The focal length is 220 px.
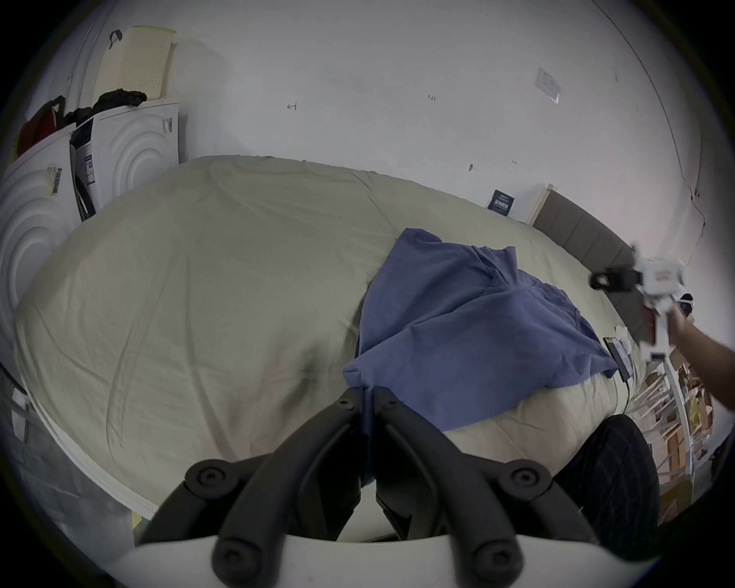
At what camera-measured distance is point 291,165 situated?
728 millimetres

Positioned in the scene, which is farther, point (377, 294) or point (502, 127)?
point (502, 127)

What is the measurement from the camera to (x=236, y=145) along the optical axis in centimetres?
82.3

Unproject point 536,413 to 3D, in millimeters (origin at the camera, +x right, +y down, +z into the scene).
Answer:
(228, 159, 206)

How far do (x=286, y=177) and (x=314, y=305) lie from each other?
53.9cm

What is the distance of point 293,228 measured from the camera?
35.6 cm

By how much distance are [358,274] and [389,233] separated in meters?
0.163

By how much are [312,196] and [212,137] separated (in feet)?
3.117

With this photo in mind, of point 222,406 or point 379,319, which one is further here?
point 379,319

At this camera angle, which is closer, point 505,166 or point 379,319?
point 379,319

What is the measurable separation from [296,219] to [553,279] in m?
0.765

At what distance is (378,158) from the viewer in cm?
95.7

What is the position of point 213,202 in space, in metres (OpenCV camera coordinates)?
(-0.343, -0.206, 0.377)

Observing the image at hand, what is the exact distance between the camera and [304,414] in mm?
162

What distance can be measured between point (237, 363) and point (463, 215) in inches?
32.00

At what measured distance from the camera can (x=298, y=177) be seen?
61.4 centimetres

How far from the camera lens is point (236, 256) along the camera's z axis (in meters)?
0.273

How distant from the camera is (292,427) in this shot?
152 mm

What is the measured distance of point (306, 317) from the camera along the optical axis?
23.3cm

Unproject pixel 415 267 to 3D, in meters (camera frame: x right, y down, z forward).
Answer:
(0.075, -0.042, 0.332)

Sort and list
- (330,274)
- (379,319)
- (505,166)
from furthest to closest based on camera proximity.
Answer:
(505,166)
(330,274)
(379,319)

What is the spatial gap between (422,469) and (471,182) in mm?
1362

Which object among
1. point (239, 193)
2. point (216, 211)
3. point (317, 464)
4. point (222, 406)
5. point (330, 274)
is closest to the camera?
point (317, 464)
